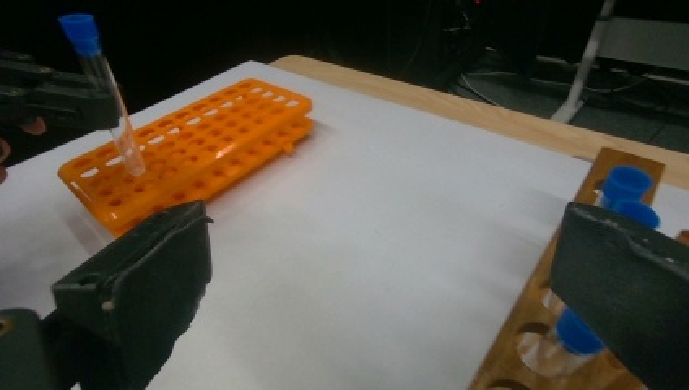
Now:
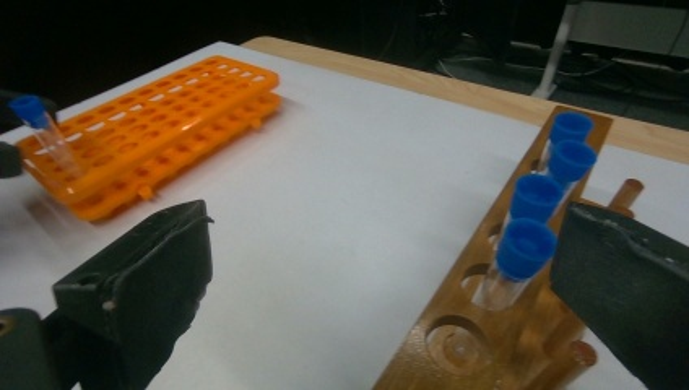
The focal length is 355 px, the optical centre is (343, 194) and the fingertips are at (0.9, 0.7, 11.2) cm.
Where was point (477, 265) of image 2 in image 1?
[530, 324]
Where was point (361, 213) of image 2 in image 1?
[395, 246]
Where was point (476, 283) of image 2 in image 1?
[532, 343]
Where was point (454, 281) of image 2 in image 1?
[507, 341]
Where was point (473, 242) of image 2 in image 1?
[525, 298]
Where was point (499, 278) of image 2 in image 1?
[559, 345]
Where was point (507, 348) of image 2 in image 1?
out of view
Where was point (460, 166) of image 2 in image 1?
[495, 198]
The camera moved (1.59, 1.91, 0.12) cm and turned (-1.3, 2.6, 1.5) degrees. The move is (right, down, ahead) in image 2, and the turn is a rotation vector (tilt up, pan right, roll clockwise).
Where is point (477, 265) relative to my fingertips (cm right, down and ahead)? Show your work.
In image 1: (530, 324)
Lens distortion: small
Corrected for the turn = (530, 324) rotated by (1.3, -2.6, -1.5) degrees = (512, 308)
Parallax in y = 308 - 265 = 43 px
Pixels from centre = 308 - 194 = 114 px
Depth = (focal length * move down - pixels from centre * move ahead) / parallax = (355 * 1.91 - 114 * 0.12) / 43 = (678.05 - 13.68) / 43 = 664.37 / 43 = 15.5 cm
Right of the camera = (x - centre x) * depth / focal length = (477 - 343) * 15.5 / 355 = 5.9 cm
Down from the camera = (y - centre y) * depth / focal length = (265 - 194) * 15.5 / 355 = 3.1 cm
From the fingertips = (right, down, depth) - fingertips = (5.9, 3.1, 15.5) - (0.9, 0.7, 11.2) = (5.0, 2.4, 4.3) cm
Would the fingertips close on that exact spot? no
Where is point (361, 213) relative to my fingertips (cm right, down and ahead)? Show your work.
In image 1: (395, 246)
Lens distortion: small
Corrected for the turn = (395, 246) rotated by (1.3, -2.6, -1.5) degrees = (380, 236)
Parallax in y = 236 - 213 = 23 px
Pixels from centre = 236 - 194 = 42 px
Depth = (focal length * move down - pixels from centre * move ahead) / parallax = (355 * 1.91 - 42 * 0.12) / 23 = (678.05 - 5.04) / 23 = 673.01 / 23 = 29.3 cm
Right of the camera = (x - centre x) * depth / focal length = (361 - 343) * 29.3 / 355 = 1.5 cm
Down from the camera = (y - centre y) * depth / focal length = (213 - 194) * 29.3 / 355 = 1.6 cm
From the fingertips = (right, down, depth) - fingertips = (1.5, 1.6, 29.3) - (0.9, 0.7, 11.2) = (0.6, 0.9, 18.1) cm
Would the fingertips close on that exact spot? no
